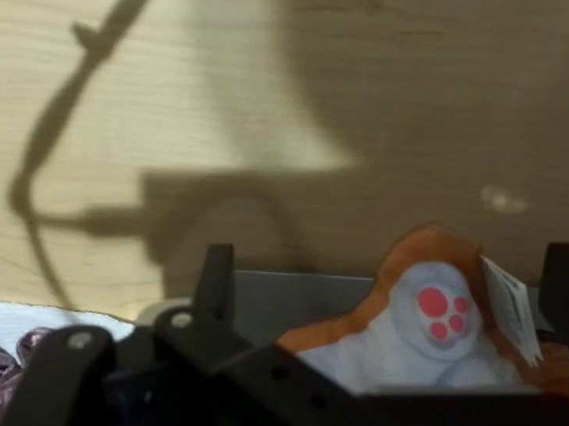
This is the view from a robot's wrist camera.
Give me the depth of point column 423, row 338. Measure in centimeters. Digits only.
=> 18.8
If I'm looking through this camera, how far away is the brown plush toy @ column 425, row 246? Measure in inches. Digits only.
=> 7.7
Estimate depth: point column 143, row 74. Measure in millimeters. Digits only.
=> 227
